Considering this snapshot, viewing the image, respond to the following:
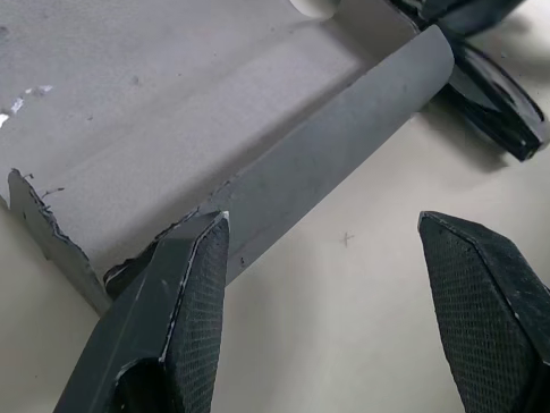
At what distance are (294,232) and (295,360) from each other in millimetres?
41

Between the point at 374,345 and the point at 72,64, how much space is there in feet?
0.442

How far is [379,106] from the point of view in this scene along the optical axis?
144 mm

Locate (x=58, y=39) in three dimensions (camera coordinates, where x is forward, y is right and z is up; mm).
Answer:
(148, -73, 56)

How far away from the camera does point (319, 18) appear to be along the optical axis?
0.207 m

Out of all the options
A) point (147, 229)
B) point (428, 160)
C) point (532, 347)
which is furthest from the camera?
point (428, 160)

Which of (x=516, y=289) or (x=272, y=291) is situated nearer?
(x=516, y=289)

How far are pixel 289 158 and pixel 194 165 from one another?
41mm

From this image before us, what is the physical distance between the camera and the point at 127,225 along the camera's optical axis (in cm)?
13.3

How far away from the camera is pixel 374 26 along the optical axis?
18.2cm

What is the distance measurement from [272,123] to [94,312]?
8.7cm

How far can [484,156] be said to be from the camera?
0.184m

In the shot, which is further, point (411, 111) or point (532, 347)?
point (411, 111)

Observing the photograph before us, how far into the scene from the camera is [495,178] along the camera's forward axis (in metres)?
0.179

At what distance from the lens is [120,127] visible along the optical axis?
15.0 cm

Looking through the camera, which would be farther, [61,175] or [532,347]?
[61,175]

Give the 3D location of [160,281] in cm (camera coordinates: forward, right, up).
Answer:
(7.1, -1.8, -1.2)

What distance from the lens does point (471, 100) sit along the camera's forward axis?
176 mm

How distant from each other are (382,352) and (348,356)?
0.011 metres

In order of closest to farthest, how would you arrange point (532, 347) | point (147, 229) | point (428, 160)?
point (532, 347), point (147, 229), point (428, 160)

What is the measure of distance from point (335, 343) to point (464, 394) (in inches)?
2.12

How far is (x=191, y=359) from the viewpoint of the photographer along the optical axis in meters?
0.071

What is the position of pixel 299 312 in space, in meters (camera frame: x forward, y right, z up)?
(0.135, 0.008, -0.032)
